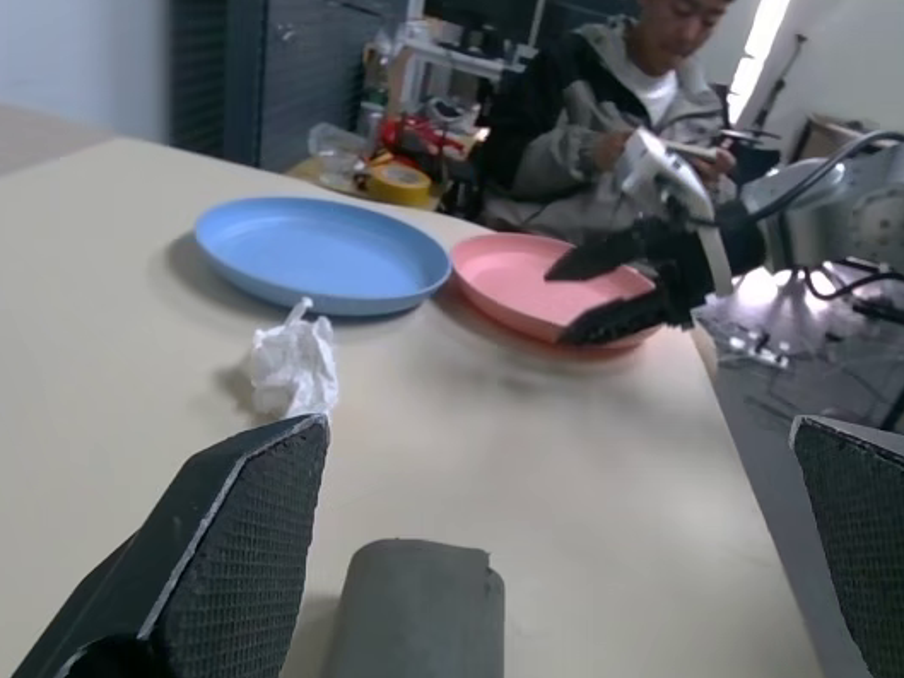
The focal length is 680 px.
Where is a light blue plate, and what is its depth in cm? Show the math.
Pixel: (286, 248)
Edge pixels: (197, 231), (445, 281)
Apparent span = √((445 − 197)² + (281 − 231)²) = 253 px
True span ≈ 18.2 cm
Distance from the camera = focal length × true span / apparent span = 680 × 18.2 / 253 = 48.9 cm
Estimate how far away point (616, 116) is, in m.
1.360
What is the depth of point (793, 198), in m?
0.415
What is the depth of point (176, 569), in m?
0.061
